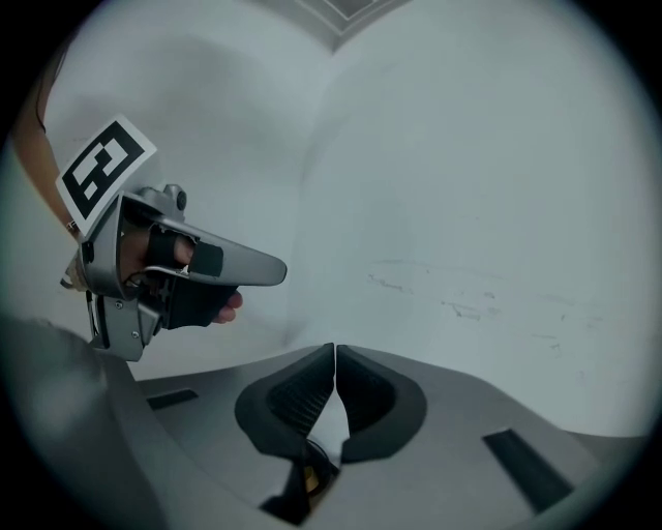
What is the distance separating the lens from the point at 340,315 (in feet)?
1.076

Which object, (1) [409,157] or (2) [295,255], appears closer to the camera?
(1) [409,157]

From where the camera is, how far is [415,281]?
0.744ft

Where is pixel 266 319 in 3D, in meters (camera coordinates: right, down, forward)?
(-0.202, 0.164, 0.440)

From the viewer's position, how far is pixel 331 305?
1.134 feet

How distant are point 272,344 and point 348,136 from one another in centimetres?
62.3

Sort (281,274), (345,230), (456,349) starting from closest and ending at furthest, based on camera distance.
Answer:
(281,274) → (456,349) → (345,230)

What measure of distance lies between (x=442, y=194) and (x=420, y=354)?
0.255 metres

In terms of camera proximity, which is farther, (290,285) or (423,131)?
(290,285)

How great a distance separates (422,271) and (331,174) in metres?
0.280

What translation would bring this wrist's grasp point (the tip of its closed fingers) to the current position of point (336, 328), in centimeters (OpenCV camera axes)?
(1.6, 9.0, 23.1)

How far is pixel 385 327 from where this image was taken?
0.262 metres

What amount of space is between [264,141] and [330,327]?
0.495 meters

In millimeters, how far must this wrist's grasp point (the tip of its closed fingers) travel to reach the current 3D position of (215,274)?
88

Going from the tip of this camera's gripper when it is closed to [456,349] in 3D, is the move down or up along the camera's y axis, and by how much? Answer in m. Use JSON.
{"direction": "down", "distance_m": 0.074}

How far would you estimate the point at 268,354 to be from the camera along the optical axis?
464mm

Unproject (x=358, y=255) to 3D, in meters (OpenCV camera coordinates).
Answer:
(0.049, -0.019, 0.294)

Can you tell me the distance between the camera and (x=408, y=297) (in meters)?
0.235

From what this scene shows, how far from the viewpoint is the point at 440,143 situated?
0.177 metres

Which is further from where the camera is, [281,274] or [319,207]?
[319,207]

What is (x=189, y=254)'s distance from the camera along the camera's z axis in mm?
85

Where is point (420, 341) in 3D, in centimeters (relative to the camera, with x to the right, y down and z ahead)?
(14.3, 12.4, 22.1)

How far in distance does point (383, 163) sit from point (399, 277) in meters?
0.206

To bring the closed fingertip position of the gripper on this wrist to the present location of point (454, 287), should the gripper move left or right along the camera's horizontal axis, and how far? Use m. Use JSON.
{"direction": "right", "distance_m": 0.180}

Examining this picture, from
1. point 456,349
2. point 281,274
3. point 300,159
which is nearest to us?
point 281,274

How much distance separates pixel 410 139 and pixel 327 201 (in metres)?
0.207

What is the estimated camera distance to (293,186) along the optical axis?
405mm
